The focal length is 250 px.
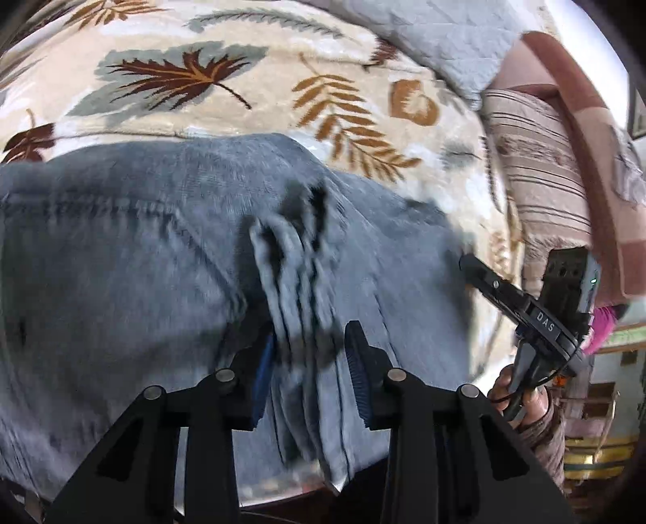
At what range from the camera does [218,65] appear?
152 mm

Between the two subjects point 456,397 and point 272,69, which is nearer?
point 456,397

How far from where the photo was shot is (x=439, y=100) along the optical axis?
35.9 centimetres

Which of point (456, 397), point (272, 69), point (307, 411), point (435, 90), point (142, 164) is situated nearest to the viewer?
point (456, 397)

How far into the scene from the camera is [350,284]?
0.140m

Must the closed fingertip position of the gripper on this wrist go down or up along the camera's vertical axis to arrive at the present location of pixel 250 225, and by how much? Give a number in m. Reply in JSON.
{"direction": "up", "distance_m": 0.054}

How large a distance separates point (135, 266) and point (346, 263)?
109mm

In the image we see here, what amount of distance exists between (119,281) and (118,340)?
26 millimetres

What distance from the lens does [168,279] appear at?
0.325 ft

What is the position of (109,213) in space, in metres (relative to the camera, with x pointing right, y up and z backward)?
(-0.088, 0.022, -0.078)

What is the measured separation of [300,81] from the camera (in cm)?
19.3

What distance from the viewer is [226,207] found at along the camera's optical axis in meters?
0.114

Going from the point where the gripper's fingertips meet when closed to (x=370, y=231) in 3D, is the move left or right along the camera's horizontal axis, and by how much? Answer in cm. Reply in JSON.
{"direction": "right", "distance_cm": 3.8}

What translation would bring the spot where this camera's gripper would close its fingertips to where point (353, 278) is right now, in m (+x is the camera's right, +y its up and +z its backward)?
(0.024, 0.026, -0.012)

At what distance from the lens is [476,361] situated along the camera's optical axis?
27.1 centimetres

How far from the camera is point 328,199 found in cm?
13.5

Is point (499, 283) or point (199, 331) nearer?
point (199, 331)

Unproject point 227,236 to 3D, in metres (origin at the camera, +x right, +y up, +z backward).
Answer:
(-0.041, 0.013, -0.116)

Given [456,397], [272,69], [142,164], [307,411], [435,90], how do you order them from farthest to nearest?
[435,90], [272,69], [307,411], [142,164], [456,397]

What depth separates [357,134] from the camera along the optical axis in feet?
0.707

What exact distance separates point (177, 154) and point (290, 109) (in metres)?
0.121

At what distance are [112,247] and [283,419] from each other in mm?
125

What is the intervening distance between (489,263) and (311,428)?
14.34 inches

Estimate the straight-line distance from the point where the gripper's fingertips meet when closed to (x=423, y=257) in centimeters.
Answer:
11.3

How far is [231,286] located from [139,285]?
0.046 m

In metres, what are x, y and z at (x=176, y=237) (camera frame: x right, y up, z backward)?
(-0.063, 0.012, -0.102)

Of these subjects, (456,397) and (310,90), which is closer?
(456,397)
